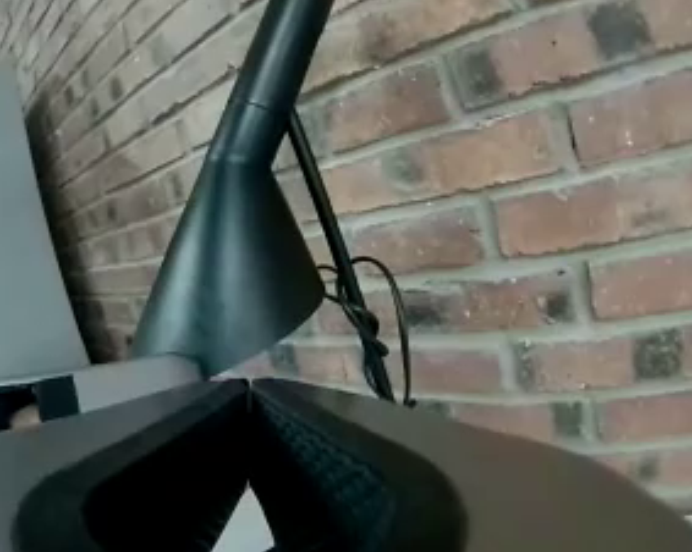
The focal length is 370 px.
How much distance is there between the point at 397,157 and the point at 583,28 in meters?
0.166

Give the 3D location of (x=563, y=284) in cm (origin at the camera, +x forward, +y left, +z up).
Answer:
(27.6, -16.5, -1.1)

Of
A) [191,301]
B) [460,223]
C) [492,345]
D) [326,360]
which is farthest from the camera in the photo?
[326,360]

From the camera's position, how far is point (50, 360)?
1.672ft

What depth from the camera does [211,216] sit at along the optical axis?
0.664ft

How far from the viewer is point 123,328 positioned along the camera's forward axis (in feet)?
1.990

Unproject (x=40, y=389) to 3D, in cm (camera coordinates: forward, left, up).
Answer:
(11.8, 11.8, -5.3)

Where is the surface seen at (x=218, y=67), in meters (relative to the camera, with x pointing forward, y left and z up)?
(0.328, 0.128, 0.217)

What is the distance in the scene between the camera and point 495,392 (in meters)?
0.331

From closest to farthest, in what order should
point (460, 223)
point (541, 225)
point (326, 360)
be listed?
point (541, 225)
point (460, 223)
point (326, 360)

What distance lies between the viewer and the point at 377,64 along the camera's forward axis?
0.880ft

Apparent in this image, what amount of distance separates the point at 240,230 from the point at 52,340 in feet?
1.811

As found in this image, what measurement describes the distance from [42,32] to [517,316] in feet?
2.895

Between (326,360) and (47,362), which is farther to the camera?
(47,362)

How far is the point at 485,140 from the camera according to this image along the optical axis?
10.26 inches

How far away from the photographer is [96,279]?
0.605m

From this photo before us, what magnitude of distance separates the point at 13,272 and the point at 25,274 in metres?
0.022

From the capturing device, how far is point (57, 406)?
0.395 feet

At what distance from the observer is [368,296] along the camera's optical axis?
35.3cm

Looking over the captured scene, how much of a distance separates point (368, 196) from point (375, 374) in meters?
0.145

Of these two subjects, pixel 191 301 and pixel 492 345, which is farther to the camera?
pixel 492 345

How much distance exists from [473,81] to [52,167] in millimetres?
760

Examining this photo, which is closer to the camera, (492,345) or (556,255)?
(556,255)
